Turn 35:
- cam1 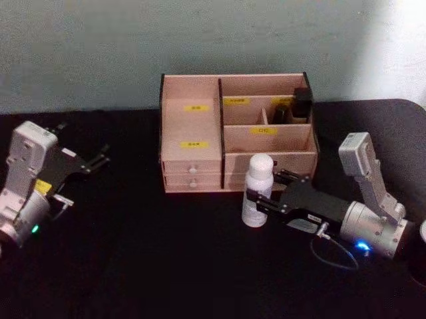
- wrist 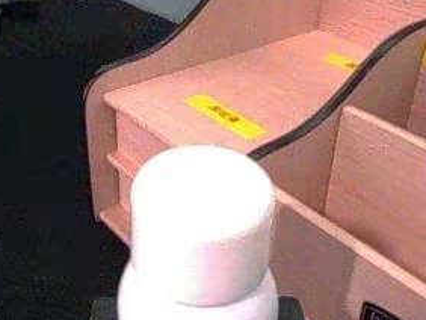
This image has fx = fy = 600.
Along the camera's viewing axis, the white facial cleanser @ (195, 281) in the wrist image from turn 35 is 130 millimetres out.
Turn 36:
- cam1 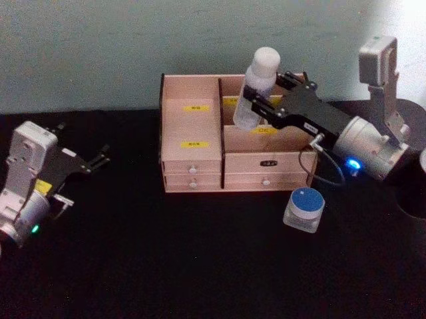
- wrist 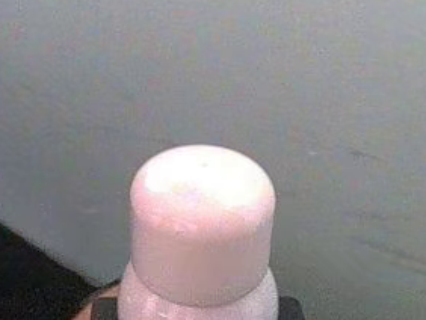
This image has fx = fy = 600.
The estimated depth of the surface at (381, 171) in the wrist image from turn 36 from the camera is 403 millimetres.
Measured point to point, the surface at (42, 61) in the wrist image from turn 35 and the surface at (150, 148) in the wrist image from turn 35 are 294 millimetres apart.
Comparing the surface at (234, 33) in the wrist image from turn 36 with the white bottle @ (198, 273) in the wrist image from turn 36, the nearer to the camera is the white bottle @ (198, 273) in the wrist image from turn 36.
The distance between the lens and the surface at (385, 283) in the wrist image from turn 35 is 203 millimetres.
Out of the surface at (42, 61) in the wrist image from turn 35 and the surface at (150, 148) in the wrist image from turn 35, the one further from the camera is the surface at (42, 61) in the wrist image from turn 35.
